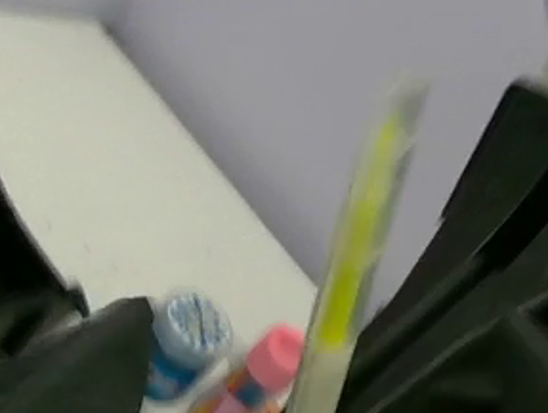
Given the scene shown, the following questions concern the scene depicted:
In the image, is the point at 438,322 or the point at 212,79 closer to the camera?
the point at 438,322

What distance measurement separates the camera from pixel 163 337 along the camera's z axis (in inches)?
22.55

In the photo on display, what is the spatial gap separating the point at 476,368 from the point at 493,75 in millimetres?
654

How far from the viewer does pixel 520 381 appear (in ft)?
0.403

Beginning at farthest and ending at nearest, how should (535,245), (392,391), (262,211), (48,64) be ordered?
1. (262,211)
2. (48,64)
3. (535,245)
4. (392,391)

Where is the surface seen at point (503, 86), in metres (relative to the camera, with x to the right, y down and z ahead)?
(0.241, -0.125, 0.772)

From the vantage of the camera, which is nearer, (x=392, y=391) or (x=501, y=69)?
(x=392, y=391)

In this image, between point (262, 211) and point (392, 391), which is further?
point (262, 211)

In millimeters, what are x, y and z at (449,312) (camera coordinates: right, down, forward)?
(42, 25, 176)

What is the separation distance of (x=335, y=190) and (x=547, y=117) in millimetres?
691

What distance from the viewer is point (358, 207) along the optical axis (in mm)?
129

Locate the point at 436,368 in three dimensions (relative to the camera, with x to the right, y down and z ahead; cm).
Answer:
(3.7, 3.7, 16.6)

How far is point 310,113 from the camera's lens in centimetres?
89.6

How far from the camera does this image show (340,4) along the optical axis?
0.859 meters

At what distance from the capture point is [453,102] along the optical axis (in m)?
0.802

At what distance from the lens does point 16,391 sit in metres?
0.099

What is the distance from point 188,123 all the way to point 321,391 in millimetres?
865

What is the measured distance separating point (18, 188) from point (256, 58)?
356 mm

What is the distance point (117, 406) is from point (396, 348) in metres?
0.068

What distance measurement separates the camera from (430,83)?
814mm

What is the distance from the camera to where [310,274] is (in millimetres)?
918

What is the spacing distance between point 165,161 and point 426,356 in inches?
28.29

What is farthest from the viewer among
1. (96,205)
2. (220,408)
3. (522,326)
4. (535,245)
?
(96,205)
